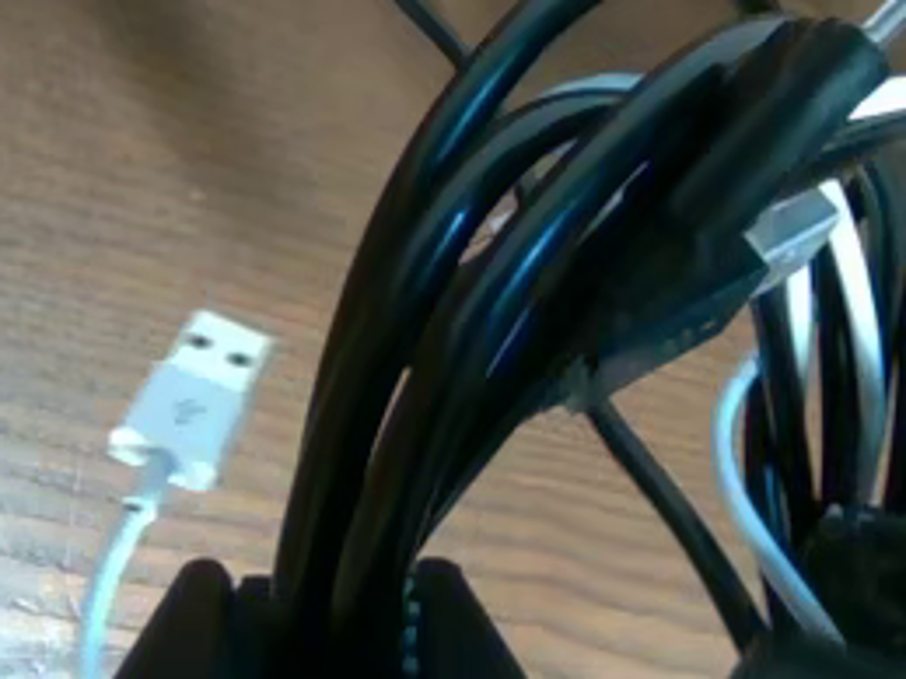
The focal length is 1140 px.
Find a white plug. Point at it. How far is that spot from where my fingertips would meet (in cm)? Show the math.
Where the fingertips would meet: pixel (314, 628), depth ≈ 9.5 cm
White plug: pixel (183, 421), depth ≈ 24.7 cm
Forward = object depth - fingertip depth = 24.7 - 9.5 = 15.2 cm
Right of the fingertips ≈ -3.0 cm
Down from the fingertips ≈ 0.9 cm
Total distance = √(forward² + right² + down²) = √(15.2² + (-3.0)² + 0.9²) = 15.5 cm
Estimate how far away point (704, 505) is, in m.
0.312
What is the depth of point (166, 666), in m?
0.074
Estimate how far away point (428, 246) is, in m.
0.094
